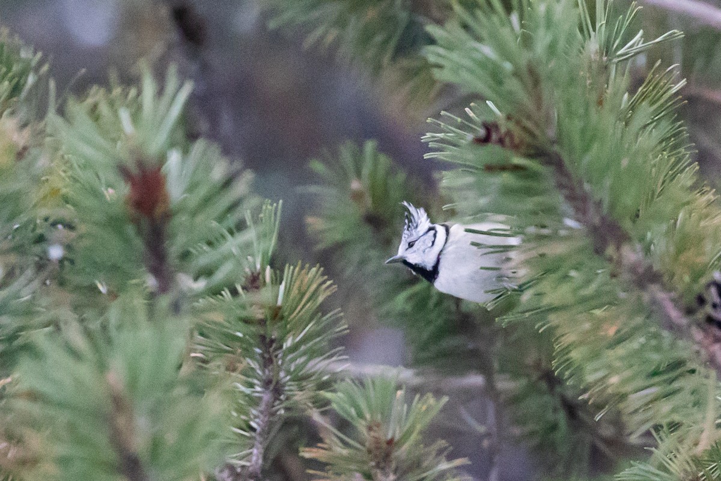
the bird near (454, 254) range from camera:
45.2 cm
